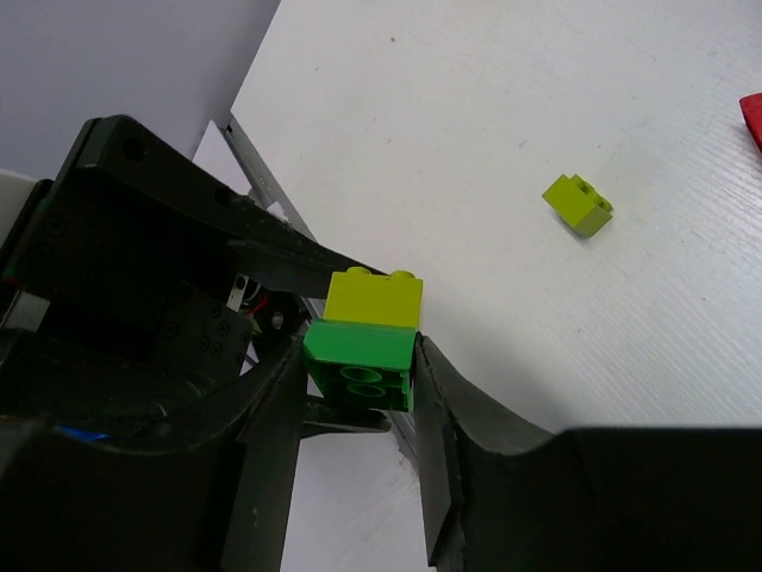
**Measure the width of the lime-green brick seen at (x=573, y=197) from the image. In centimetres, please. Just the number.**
2.6

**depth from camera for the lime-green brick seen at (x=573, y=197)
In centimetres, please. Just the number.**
28.8

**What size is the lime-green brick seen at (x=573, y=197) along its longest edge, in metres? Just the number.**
0.043

